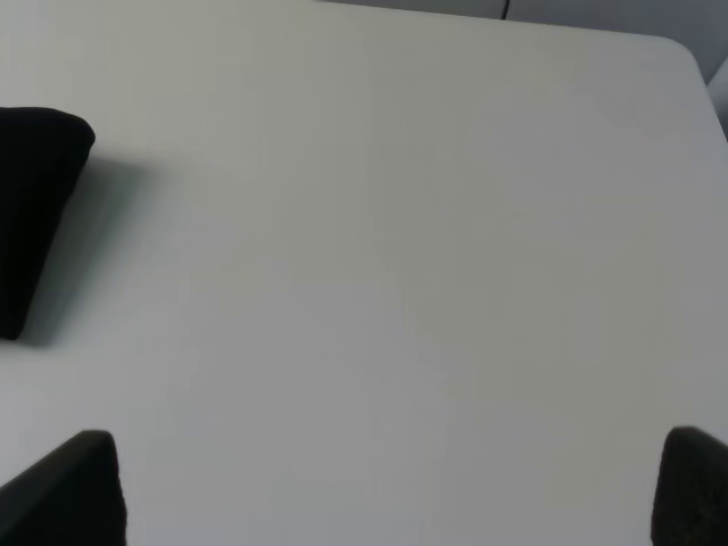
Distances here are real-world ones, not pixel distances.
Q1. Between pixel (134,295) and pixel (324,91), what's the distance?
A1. 212 mm

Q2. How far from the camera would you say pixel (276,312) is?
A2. 411 mm

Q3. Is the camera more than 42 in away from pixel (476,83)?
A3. no

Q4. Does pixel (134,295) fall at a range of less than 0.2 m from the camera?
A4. no

